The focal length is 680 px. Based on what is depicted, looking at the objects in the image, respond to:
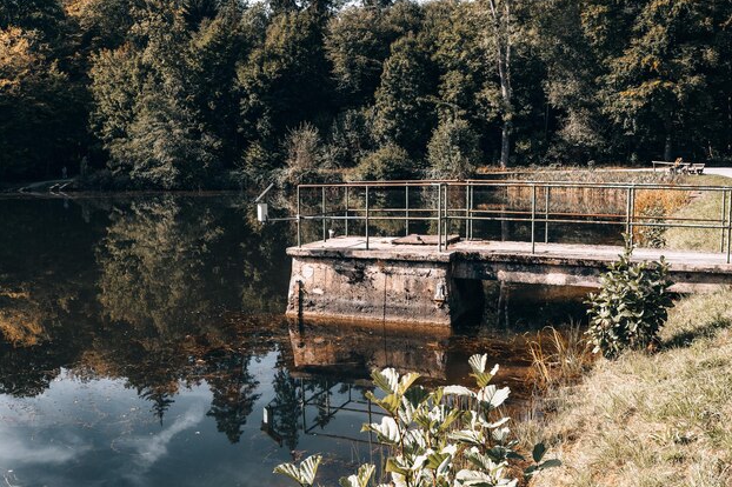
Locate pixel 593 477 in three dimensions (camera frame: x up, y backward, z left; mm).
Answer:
(-2026, -5928, -1975)

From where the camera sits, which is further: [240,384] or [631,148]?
[631,148]

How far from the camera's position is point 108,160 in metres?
59.4

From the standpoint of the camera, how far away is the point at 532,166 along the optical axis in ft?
158

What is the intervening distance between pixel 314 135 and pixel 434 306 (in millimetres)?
39145

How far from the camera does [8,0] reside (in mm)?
64980

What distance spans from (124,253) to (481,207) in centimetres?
1912

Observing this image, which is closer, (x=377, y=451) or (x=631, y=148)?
(x=377, y=451)

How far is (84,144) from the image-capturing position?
207ft

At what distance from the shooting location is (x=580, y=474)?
5.99m

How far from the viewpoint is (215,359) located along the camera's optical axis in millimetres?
12181

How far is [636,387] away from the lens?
7.48 meters

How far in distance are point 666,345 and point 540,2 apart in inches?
1755

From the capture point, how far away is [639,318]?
904 cm

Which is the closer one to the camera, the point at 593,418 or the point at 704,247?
the point at 593,418

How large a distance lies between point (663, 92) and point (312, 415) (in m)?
41.0

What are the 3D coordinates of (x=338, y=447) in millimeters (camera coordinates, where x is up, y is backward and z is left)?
(-2529, -8463, 343)

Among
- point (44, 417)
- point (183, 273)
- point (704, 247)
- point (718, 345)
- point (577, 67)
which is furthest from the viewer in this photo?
point (577, 67)

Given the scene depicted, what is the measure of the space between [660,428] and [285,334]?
28.5 feet

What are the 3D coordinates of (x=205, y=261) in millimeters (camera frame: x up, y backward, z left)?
(-597, -22375, 5261)

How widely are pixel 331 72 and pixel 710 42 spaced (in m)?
29.5

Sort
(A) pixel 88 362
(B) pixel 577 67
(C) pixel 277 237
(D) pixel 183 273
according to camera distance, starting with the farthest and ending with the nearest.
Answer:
(B) pixel 577 67, (C) pixel 277 237, (D) pixel 183 273, (A) pixel 88 362

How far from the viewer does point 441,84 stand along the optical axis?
54.0 meters
